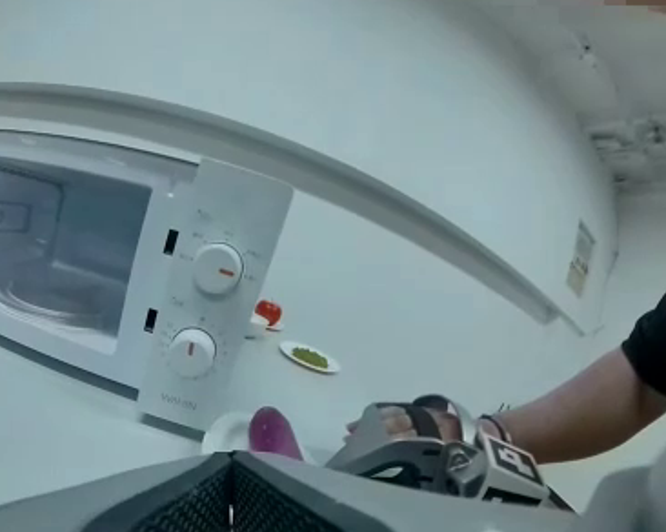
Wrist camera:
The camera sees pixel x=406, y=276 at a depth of 65 inches.
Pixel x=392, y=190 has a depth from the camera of 58 inches.
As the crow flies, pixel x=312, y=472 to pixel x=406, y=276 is 65 inches.
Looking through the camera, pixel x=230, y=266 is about 8 inches away.
